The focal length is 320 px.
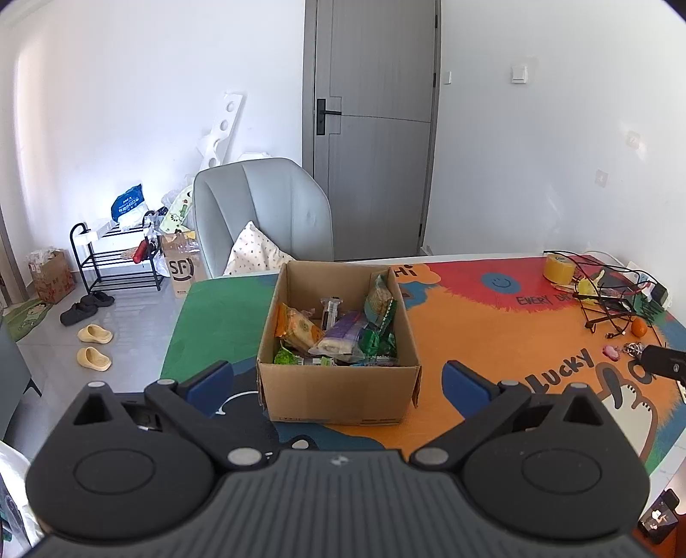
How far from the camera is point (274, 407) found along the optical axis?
0.309 metres

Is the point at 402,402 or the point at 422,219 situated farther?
the point at 422,219

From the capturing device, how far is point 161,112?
147.4 cm

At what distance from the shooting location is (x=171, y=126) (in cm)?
153.7

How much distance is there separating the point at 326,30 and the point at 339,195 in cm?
107.2

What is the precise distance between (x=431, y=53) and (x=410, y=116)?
48.5 cm

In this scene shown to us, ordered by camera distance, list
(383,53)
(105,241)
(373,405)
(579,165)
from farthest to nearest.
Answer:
(105,241), (383,53), (579,165), (373,405)

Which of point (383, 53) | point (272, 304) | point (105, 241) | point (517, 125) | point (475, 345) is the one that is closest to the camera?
point (272, 304)

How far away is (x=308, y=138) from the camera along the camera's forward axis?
1.753 meters

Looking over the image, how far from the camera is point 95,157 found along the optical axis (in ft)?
4.865

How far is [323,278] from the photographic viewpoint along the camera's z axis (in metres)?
0.449

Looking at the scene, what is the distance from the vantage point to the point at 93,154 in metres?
1.467

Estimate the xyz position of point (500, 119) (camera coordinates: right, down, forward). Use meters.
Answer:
(0.759, -0.783, 1.204)

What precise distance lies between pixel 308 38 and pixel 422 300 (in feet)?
5.671

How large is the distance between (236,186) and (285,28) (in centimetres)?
127.6

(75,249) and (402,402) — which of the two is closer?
(402,402)

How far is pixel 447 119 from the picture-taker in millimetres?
1680

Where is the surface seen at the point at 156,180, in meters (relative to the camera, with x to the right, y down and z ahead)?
(-1.135, -0.669, 1.676)

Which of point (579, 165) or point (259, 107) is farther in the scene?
point (259, 107)

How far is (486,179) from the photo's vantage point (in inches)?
55.54

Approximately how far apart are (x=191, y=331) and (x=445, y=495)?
0.482 m

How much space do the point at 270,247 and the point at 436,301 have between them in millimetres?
585

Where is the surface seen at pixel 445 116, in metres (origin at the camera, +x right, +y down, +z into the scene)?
(0.659, -1.050, 1.690)
